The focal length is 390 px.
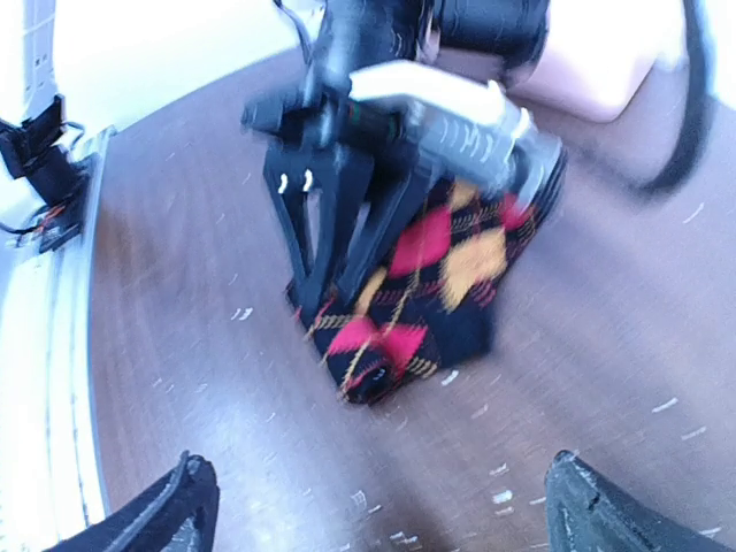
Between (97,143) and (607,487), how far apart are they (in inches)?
27.48

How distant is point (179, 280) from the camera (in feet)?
0.82

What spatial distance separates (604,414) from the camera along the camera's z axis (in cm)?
14.7

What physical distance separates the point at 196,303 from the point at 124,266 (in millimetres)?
102

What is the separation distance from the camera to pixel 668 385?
14.5cm

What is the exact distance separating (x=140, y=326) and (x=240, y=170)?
6.32 inches

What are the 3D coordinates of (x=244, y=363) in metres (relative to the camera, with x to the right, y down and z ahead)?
(-0.070, 0.049, 0.200)

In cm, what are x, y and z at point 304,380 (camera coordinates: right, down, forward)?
(-3.5, 5.3, 18.8)

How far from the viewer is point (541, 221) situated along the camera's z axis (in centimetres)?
22.3

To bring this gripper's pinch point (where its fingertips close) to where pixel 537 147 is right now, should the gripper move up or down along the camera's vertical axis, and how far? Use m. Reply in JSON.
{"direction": "up", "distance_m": 0.095}

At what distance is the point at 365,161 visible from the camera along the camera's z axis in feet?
0.53

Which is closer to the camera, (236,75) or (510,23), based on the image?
(510,23)

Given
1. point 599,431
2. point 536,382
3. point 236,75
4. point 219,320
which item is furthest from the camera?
point 236,75

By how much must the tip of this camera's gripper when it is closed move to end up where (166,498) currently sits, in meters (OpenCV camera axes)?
(-0.048, -0.005, -0.024)

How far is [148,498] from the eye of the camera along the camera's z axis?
65 mm

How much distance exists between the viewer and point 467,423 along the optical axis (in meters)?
0.16

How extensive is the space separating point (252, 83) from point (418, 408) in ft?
1.55

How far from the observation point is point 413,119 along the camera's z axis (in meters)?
0.14

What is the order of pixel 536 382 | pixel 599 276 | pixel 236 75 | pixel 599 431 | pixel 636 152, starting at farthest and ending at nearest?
1. pixel 236 75
2. pixel 636 152
3. pixel 599 276
4. pixel 536 382
5. pixel 599 431

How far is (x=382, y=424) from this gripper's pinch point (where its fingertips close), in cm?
7.6

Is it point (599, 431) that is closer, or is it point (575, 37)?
point (599, 431)

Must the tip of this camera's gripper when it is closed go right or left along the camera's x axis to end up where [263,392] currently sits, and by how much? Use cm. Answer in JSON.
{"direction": "left", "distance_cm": 5.7}

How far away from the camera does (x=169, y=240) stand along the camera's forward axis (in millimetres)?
281

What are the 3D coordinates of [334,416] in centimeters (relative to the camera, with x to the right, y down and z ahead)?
(-1.9, 6.7, 17.3)

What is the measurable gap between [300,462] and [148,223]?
25.4 centimetres

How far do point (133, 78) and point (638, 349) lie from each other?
0.71 m

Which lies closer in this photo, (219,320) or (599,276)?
(599,276)
